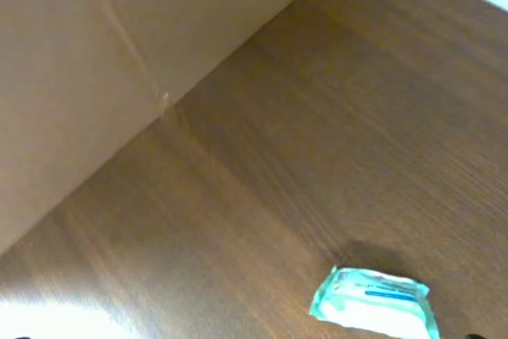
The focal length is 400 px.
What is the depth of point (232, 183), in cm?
52.0
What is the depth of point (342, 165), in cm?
49.8
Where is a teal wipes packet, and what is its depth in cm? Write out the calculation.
Pixel: (366, 299)
Edges: (318, 289), (432, 315)
Size in pixels = √((432 − 318)² + (315 − 289)²) = 117 px
True size ≈ 11.3 cm
Distance from the camera = focal length × true size ÷ size in pixels = 400 × 11.3 ÷ 117 = 38.6 cm
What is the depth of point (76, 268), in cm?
52.2
